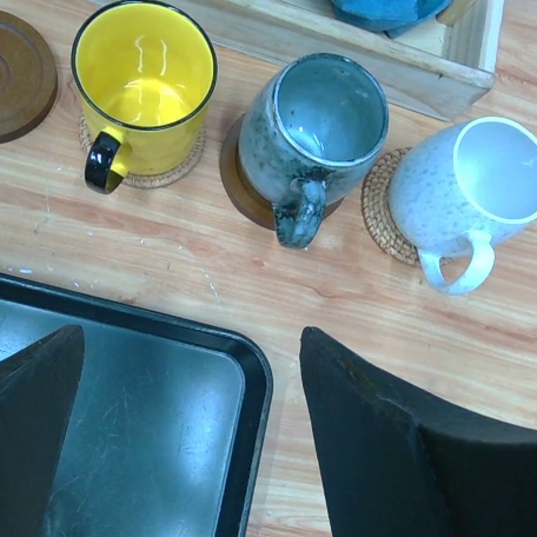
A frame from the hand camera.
> If the grey cup at (313, 132) rolls and bumps the yellow cup at (144, 59), does the yellow cup at (144, 59) get pushed right or left as the camera sees it?
Left.
> Moving sideways, through which edge could the black tray at (154, 483) leave the frame only after the longer trip: left or right?
Right.
> Hit the yellow cup at (144, 59) from its right side, as seen in the image: would it move toward the picture's middle?
No.
